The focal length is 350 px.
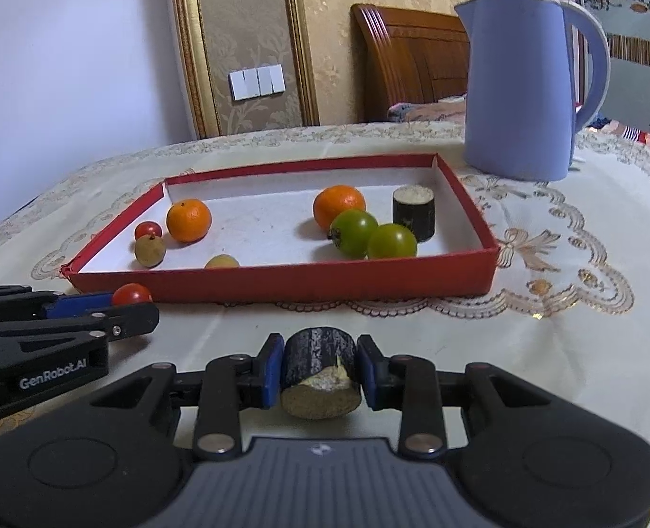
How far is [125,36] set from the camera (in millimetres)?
763

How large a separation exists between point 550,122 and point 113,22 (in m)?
1.115

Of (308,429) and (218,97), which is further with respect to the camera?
(218,97)

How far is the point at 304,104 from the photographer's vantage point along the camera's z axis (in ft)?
3.574

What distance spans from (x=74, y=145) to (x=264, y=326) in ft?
3.301

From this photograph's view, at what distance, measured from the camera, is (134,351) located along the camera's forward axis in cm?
20.0

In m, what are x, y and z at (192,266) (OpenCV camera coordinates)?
(-0.110, 0.002, 0.279)

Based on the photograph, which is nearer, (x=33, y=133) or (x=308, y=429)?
(x=308, y=429)

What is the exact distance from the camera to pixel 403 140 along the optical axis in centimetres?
53.5

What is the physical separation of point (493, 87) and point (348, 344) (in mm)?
370

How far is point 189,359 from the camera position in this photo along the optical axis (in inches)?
7.63

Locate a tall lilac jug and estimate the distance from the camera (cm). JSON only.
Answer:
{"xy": [524, 88], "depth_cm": 31.8}

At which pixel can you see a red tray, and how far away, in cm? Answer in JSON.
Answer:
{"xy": [283, 282], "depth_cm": 21.3}

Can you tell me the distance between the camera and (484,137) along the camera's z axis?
381mm

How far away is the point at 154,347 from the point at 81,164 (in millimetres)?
966

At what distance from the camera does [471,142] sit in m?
0.406

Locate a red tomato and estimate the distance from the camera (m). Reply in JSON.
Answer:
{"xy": [131, 294], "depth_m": 0.190}

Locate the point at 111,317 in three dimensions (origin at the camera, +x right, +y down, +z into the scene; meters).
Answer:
(-0.108, 0.028, 0.155)

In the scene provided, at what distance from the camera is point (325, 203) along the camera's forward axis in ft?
0.926

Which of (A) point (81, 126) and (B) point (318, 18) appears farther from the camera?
(B) point (318, 18)
